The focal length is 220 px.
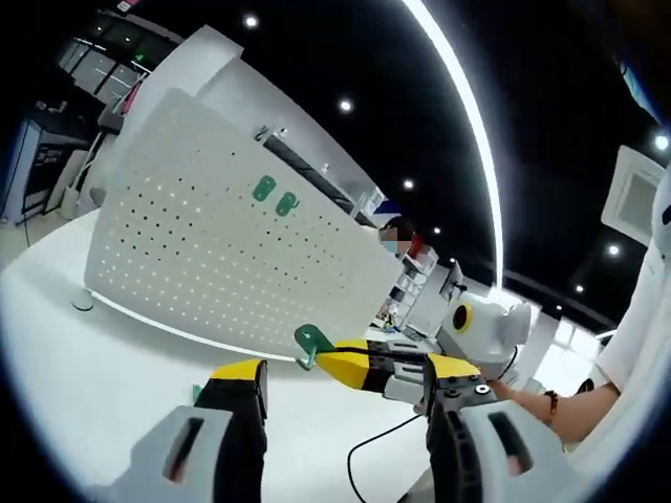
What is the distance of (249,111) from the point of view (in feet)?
7.016

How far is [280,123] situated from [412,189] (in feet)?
8.617

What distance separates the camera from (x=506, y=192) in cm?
234.6

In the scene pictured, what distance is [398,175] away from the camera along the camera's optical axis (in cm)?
355.1

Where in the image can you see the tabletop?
(94, 356)

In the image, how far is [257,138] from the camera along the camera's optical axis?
88.81 inches

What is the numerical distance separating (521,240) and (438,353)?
4158 millimetres

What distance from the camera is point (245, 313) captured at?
399 millimetres

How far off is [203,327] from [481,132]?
2145 mm

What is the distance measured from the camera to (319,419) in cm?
33.7

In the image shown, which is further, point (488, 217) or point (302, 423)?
point (488, 217)

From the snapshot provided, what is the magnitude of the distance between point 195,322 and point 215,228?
18.2 cm

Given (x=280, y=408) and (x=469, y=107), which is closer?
(x=280, y=408)

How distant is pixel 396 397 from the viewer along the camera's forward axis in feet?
0.503

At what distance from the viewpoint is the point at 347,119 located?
9.263ft

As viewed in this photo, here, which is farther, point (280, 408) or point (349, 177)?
point (349, 177)

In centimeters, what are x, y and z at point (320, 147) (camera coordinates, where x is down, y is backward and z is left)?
(-158.6, -293.4, 30.4)

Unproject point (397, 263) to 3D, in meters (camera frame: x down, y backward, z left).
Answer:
(0.021, -0.637, -0.166)
